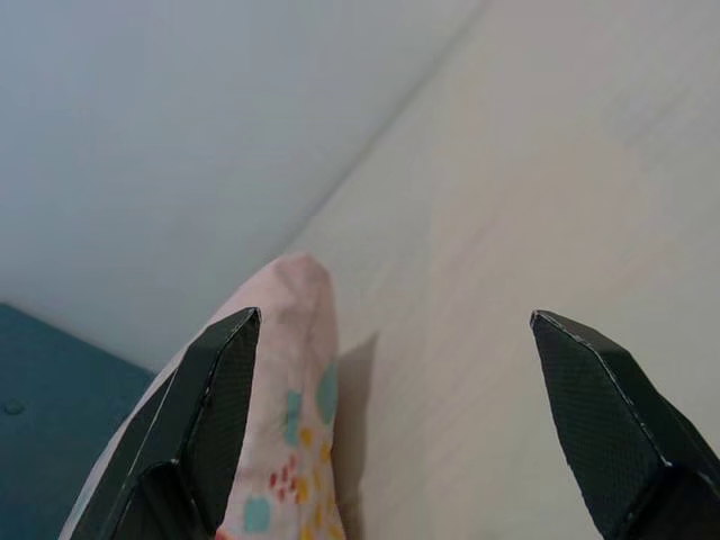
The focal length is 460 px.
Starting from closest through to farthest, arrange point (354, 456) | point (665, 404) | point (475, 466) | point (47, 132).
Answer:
point (665, 404) < point (475, 466) < point (354, 456) < point (47, 132)

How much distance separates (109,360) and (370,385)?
0.80m

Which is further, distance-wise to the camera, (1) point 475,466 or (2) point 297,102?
(2) point 297,102

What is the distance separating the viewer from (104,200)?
87.8 cm

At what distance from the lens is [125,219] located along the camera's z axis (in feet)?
2.93

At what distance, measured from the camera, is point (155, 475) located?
0.212 ft

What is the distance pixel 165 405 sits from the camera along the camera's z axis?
0.07 m

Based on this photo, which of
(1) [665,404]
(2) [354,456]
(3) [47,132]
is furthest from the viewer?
(3) [47,132]

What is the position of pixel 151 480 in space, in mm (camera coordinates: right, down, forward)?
(-30, 30, 64)

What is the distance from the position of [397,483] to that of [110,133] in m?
0.83

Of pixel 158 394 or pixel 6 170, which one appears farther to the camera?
pixel 6 170

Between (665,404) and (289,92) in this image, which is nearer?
(665,404)

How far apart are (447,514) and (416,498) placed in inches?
1.13

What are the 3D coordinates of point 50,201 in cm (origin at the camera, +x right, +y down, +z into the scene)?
(-59.2, -12.2, 86.3)

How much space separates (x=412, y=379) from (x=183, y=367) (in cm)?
30.2

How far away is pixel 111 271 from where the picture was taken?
920 millimetres

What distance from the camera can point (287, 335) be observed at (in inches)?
13.36

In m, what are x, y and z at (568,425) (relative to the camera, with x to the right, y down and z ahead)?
(0.044, 0.034, 0.095)

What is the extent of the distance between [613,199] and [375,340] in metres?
0.24

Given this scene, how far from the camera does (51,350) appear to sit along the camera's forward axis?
0.90 meters

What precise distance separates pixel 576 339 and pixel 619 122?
0.33 m

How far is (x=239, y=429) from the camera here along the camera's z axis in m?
0.09

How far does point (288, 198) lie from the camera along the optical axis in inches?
36.83
